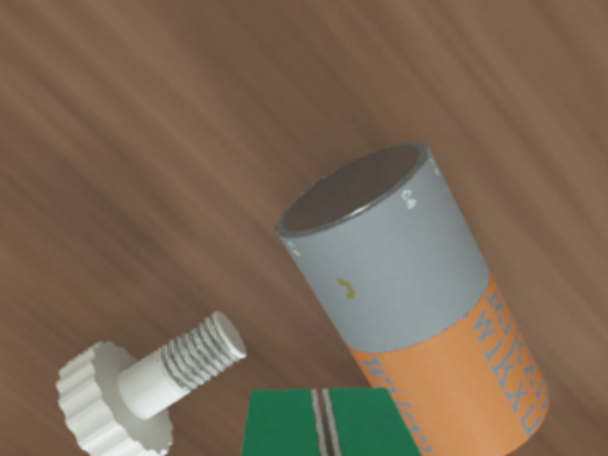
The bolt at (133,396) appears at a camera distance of 131 mm.
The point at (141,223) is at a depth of 141 mm.
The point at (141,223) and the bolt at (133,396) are 38 mm apart.
